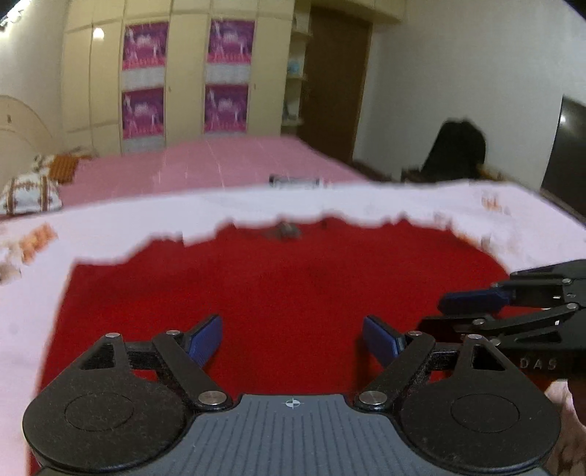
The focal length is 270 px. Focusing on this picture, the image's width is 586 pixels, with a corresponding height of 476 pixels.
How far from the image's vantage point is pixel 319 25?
2.27 metres

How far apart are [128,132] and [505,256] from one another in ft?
8.61

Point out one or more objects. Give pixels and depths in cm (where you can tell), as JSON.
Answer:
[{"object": "door", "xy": [337, 81], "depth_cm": 279.0}, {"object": "white printed sheet", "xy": [110, 227], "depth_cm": 27.5}, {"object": "pink cover", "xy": [220, 165], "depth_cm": 120.6}, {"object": "dark chair", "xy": [458, 150], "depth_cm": 193.1}, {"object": "small grey label", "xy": [286, 231], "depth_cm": 28.3}, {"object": "red garment", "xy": [278, 286]}]

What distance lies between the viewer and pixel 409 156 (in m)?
2.67

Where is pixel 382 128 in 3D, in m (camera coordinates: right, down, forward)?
(1.084, -1.545, 2.943)

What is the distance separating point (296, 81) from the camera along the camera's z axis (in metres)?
2.62

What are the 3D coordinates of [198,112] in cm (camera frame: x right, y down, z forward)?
(-83.9, -127.5, 209.3)

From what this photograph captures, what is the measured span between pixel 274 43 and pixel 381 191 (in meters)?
2.39

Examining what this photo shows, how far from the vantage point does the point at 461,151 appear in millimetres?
1908

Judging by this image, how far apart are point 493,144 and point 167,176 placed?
239.2 centimetres

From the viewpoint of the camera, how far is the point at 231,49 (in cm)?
184.6

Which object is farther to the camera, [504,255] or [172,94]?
[172,94]

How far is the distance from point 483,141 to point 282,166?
1846 mm

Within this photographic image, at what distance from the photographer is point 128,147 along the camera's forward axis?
2004 mm

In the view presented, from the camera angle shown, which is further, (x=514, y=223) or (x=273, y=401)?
(x=514, y=223)

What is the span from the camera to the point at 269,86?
7.204 feet

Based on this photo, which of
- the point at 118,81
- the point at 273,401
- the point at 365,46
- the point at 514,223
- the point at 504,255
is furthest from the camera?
the point at 365,46

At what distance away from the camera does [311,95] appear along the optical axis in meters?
2.81
